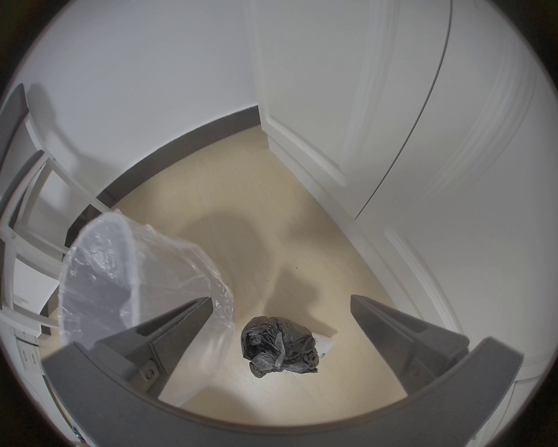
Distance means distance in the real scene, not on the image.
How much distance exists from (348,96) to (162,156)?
66.3 cm

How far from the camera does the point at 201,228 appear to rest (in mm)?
386

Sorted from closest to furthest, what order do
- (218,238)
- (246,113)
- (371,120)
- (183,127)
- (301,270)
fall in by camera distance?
(371,120) < (301,270) < (218,238) < (183,127) < (246,113)

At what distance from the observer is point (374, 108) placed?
0.122 metres

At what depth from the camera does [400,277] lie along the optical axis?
20.5 cm

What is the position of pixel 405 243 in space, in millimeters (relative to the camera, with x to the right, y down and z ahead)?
(181, 28, 176)

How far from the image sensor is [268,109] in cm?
33.8

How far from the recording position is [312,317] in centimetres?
27.6

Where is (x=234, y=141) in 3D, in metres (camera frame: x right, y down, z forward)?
(-0.188, -0.344, 0.567)

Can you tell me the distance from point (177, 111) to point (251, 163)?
1.141 feet

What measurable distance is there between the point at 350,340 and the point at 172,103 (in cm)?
84.2

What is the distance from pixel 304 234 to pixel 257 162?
30.1cm

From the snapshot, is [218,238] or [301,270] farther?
[218,238]

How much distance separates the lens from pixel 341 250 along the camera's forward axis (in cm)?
33.8

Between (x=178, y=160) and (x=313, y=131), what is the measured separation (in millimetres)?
580

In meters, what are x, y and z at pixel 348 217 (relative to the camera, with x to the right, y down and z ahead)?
(0.144, -0.013, 0.297)

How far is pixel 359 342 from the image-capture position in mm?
240

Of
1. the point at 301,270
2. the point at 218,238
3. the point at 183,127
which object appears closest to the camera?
the point at 301,270

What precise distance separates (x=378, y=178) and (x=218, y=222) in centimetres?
37.1

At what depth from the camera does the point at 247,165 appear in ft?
1.603

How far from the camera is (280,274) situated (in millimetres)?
322

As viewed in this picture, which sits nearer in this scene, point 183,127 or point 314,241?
point 314,241

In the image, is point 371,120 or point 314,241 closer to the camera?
point 371,120
